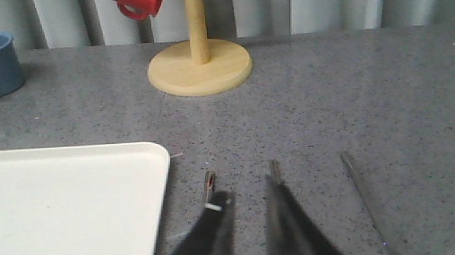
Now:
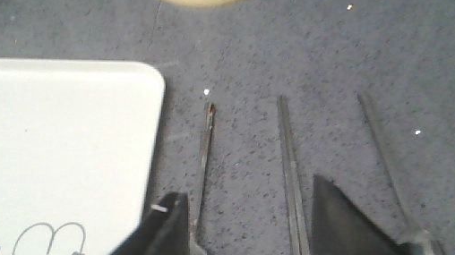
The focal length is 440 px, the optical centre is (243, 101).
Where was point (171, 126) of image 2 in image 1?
[176, 193]
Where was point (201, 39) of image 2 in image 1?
[201, 121]
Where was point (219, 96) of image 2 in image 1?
[218, 165]
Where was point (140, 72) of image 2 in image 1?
[148, 149]
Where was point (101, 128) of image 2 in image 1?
[114, 199]
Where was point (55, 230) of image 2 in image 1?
out of view
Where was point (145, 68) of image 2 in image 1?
[152, 145]
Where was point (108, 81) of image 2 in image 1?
[120, 160]
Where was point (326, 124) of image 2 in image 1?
[314, 181]
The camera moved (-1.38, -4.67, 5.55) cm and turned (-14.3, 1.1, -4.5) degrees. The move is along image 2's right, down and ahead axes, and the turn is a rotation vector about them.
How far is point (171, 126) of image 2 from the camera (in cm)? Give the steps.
In image 1: (176, 193)
Lens distortion: small
With the camera's turn undone = (176, 193) rotated by (14.3, -1.1, 4.5) degrees = (166, 76)
Disparity in y = 76 − 126 = -50 px
Pixels from centre = 76 − 101 = -25 px
Depth = (focal length × move down − pixels from centre × move ahead) ÷ disparity = (440 × (-4.67) − (-25) × 5.55) ÷ (-50) = (-2054.8 − (-138.75)) ÷ (-50) = -1916.05 ÷ (-50) = 38.3 cm
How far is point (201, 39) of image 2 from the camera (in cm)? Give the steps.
In image 1: (201, 121)
Lens distortion: small
With the camera's turn undone = (201, 121) rotated by (14.3, -1.1, 4.5) degrees = (194, 6)
Disparity in y = 6 − 39 = -33 px
Pixels from centre = 6 − 101 = -95 px
Depth = (focal length × move down − pixels from centre × move ahead) ÷ disparity = (440 × (-4.67) − (-95) × 5.55) ÷ (-33) = (-2054.8 − (-527.25)) ÷ (-33) = -1527.55 ÷ (-33) = 46.3 cm
